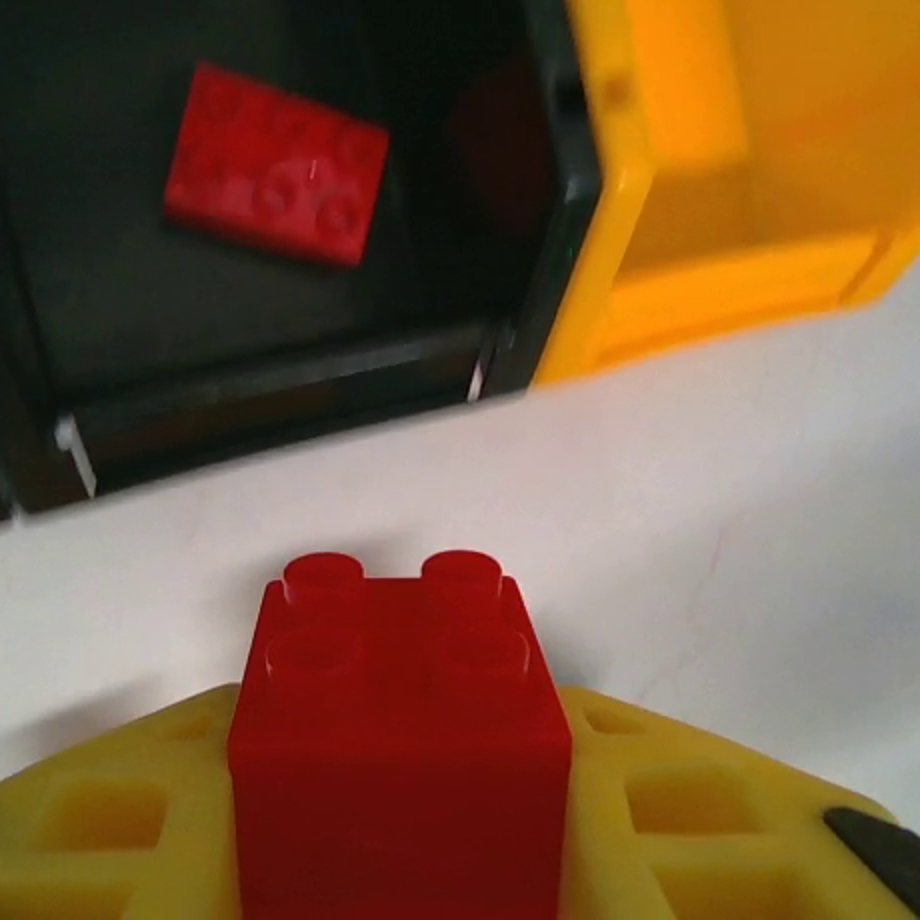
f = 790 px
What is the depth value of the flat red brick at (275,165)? Approximately 7.3 in.
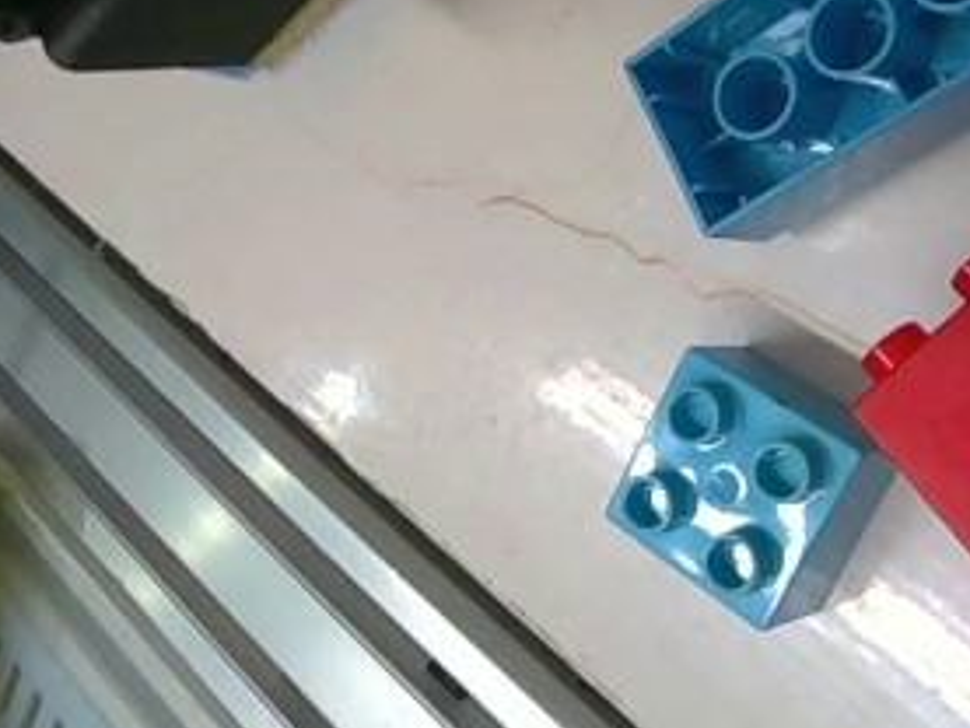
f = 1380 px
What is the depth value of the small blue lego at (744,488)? Approximately 8.0 in.
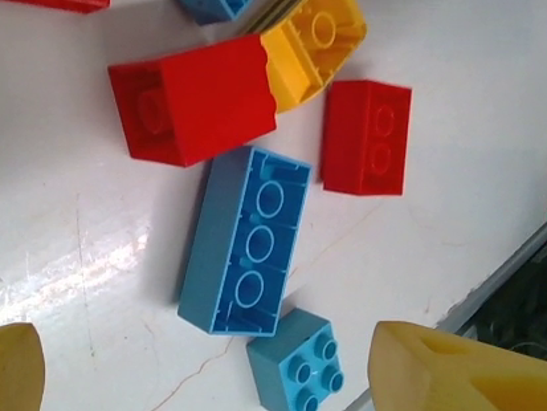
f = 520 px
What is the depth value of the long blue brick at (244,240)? Approximately 7.0 in.
